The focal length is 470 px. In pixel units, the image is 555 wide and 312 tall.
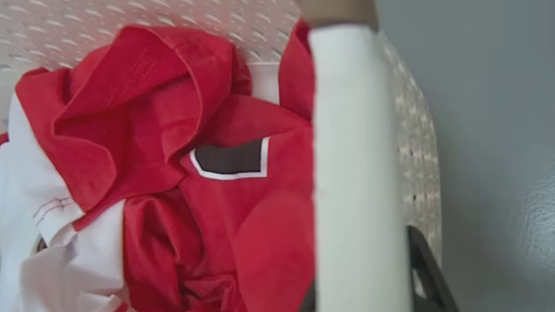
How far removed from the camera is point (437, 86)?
0.219m

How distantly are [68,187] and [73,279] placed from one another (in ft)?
0.141

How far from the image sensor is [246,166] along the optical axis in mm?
194

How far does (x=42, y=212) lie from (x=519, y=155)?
219 millimetres

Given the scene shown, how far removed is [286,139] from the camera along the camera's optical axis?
0.189 meters

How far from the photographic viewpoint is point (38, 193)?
0.232 m

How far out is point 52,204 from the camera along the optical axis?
229 millimetres

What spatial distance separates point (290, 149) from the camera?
0.187m

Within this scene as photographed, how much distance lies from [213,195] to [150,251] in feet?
0.130

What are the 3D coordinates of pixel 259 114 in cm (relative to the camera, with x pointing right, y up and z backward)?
(-0.6, 1.7, -20.6)

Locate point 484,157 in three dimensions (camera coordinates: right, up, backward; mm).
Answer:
(96, 0, -203)

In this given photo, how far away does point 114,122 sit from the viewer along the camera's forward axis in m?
0.228

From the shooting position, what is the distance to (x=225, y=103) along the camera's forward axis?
21.2cm

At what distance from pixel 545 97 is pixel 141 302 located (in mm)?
201
